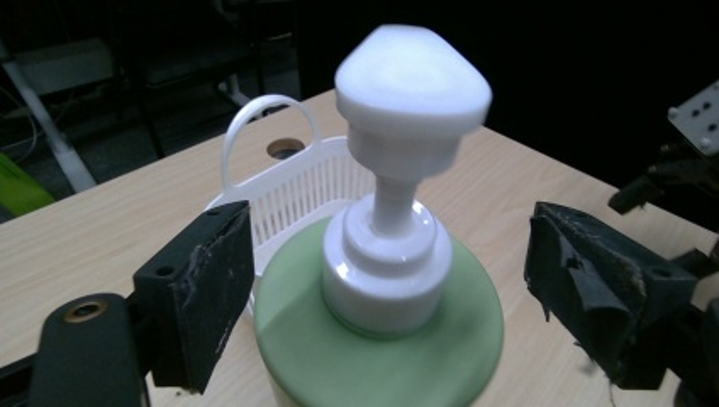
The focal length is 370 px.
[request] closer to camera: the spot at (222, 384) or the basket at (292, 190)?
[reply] The spot at (222, 384).
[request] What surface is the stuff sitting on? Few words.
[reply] A light wood-grain tabletop
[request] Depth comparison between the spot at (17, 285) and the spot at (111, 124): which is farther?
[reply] The spot at (111, 124).
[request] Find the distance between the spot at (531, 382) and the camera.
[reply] 0.28 m.
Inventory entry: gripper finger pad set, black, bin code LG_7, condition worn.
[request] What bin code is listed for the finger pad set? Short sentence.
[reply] The bin code listed is LG_7.
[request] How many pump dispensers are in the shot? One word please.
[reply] One
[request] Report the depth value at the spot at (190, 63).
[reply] 1.15 m.
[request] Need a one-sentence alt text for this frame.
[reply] A robot gripper's black fingers sit on either side of a green-topped container with a white pump head.
